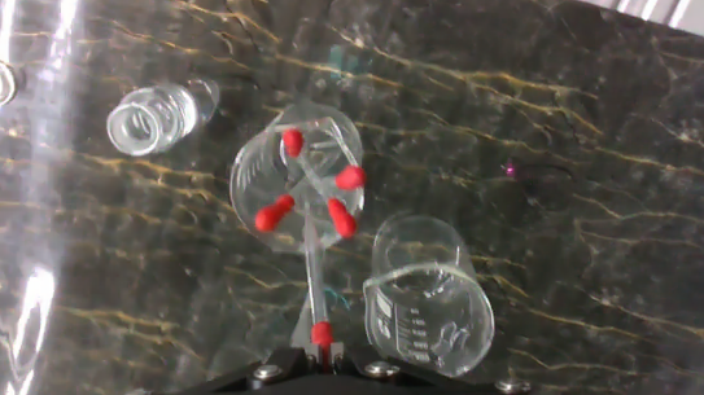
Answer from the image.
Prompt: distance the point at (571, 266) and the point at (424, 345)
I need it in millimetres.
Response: roughly 127 mm

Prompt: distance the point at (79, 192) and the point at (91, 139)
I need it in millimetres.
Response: roughly 44 mm

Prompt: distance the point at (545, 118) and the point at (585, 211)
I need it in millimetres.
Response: roughly 78 mm

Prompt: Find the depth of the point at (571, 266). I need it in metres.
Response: Depth: 0.452 m.

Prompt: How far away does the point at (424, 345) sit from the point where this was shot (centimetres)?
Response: About 46.0 cm from the camera.

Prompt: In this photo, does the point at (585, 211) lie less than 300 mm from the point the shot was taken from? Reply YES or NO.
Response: NO

